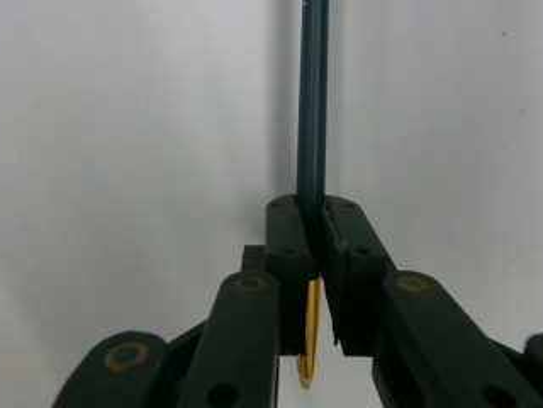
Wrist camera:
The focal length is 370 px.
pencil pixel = column 311, row 109
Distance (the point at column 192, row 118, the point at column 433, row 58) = 7 cm
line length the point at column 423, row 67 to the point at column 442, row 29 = 1 cm
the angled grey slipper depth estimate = not in the image
